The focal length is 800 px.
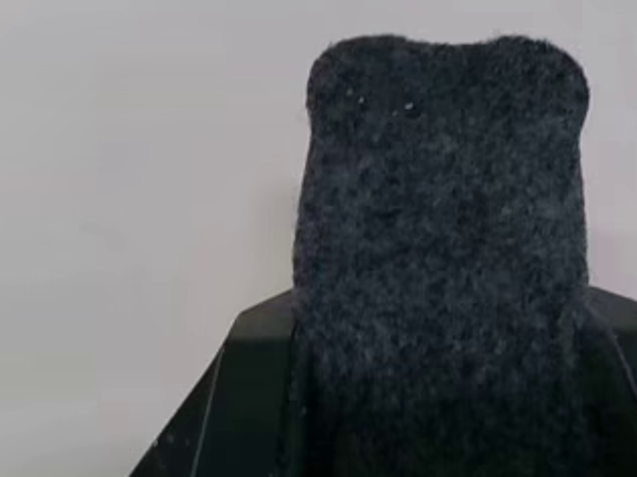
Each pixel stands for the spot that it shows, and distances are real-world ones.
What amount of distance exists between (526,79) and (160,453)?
2.33 inches

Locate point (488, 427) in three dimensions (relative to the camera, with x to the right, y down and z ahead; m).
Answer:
(0.016, 0.018, 0.074)

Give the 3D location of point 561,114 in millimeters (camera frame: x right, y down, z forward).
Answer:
(28, -15, 92)

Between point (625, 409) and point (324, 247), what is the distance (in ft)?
0.110

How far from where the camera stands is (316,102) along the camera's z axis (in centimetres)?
9.5

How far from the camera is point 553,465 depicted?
71 mm

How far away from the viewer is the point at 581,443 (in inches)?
2.81

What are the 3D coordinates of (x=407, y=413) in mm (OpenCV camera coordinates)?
(8, 16, 75)

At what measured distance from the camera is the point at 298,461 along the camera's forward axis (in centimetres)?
6.8

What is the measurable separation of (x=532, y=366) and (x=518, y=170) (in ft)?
0.075

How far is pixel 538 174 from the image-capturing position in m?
0.087

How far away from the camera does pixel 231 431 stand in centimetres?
6.6

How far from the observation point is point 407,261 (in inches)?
3.23

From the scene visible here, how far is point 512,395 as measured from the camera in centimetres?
7.5

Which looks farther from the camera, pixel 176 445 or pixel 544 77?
pixel 544 77

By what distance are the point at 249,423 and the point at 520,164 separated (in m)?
0.042

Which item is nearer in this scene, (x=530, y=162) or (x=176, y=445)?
(x=176, y=445)

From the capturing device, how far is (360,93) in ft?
0.306
